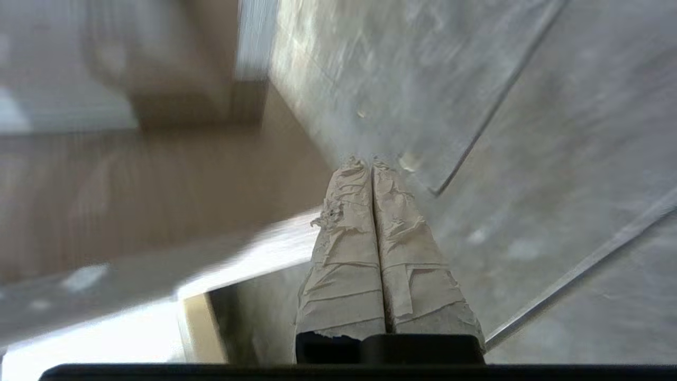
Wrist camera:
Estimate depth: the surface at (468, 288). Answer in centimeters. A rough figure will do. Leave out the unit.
20
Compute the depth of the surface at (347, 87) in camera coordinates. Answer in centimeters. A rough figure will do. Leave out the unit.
28
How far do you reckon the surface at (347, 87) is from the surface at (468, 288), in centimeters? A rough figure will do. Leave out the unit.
18
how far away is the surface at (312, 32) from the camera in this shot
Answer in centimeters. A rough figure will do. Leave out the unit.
30
